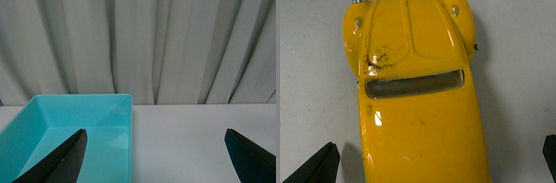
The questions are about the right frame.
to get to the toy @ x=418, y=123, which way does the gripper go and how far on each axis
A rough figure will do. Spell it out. Zero centimetres to the left, two centimetres up and one centimetre back.
